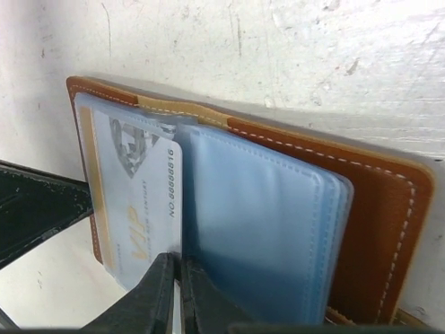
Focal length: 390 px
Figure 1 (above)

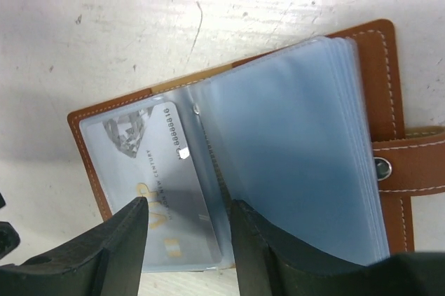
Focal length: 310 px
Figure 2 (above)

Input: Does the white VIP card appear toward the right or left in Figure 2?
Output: left
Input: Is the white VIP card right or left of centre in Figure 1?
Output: left
